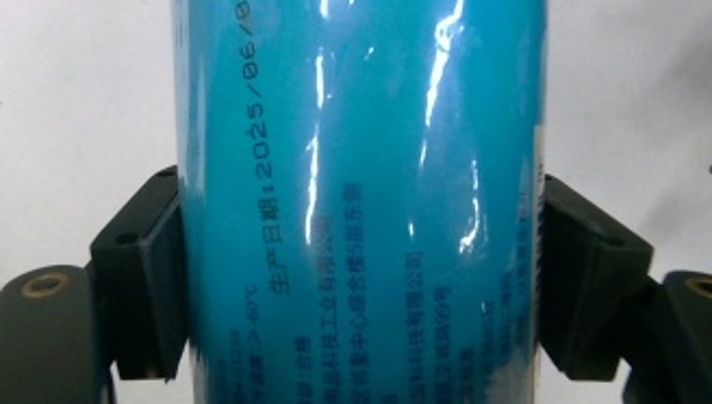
Roughly how far is the point at 671,166 from the point at 652,51 in the actual scene? Round it. Reply in plain English. The distance is about 7 cm.
Roughly how far is the point at 598,79 from the point at 630,272 in the actual scene? Round it. Reply in plain English. The distance is about 22 cm.
Roughly how far is the point at 87,1 from the point at 459,120 in the actual scene? Round it. Reply in plain English. The distance is about 25 cm.
Which is farther out, the point at 459,120 or the point at 652,51? Reply in plain English. The point at 652,51 is the farther one.
In this picture, how far from the camera is the point at 9,274? Round it. Reply in plain English. That's 22 cm.
Find out if the point at 671,166 is farther than 20 cm from the camera
Reply YES or NO. YES
